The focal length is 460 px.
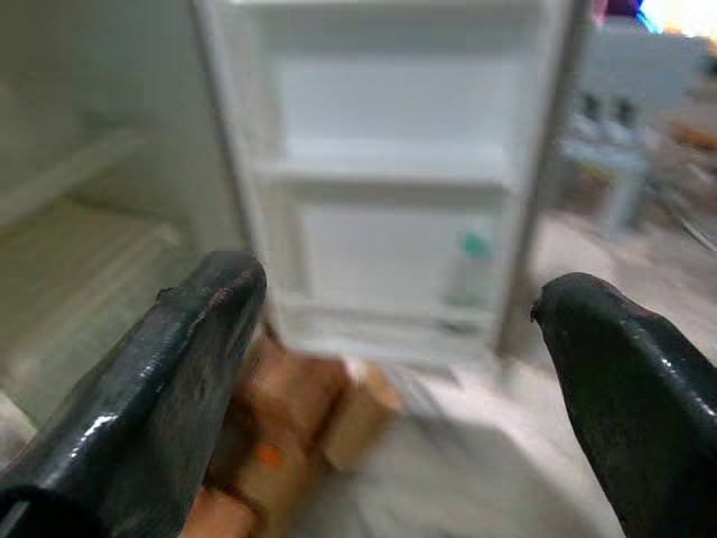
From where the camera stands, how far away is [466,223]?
21.30 inches

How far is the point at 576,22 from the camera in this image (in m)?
0.40

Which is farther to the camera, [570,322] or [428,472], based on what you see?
[428,472]

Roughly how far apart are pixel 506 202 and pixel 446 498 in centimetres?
61.5

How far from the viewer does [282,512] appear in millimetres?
804

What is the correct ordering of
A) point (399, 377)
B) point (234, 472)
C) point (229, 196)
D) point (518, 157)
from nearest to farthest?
point (518, 157), point (229, 196), point (234, 472), point (399, 377)

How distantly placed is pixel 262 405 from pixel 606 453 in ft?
2.61

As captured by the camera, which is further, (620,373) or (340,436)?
(340,436)

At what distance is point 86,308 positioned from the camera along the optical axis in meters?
0.46

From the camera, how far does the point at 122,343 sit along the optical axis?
0.212 ft

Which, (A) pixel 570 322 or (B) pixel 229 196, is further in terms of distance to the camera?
(B) pixel 229 196

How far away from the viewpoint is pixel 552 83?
42.1 centimetres

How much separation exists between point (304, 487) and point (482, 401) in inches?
16.33

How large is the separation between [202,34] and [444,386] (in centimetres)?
82.2

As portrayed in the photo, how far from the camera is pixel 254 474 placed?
839 mm

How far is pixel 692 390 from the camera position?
6.2 centimetres

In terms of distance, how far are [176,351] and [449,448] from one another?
36.87 inches

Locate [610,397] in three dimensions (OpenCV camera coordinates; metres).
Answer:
(0.044, 0.023, 0.077)

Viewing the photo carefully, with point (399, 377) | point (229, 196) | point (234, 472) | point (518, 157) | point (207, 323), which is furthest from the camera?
point (399, 377)

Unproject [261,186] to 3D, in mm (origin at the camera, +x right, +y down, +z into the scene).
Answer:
(-128, -103, 581)

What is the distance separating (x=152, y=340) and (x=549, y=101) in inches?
18.02

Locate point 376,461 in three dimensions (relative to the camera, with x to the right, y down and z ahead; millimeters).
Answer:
(34, 391, 893)

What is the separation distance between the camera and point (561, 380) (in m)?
0.10
